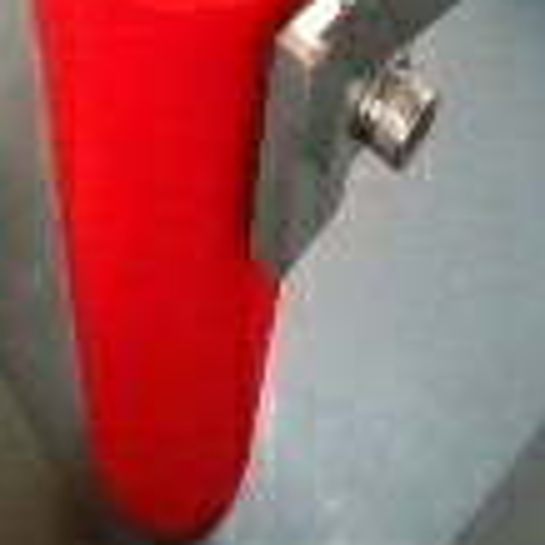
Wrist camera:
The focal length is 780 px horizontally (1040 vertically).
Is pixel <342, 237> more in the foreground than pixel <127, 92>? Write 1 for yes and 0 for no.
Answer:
0
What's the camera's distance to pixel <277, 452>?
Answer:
About 25.0 centimetres from the camera.
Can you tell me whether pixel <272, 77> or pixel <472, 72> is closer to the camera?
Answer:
The nearer one is pixel <272, 77>.
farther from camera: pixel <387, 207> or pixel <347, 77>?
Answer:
I think pixel <387, 207>.
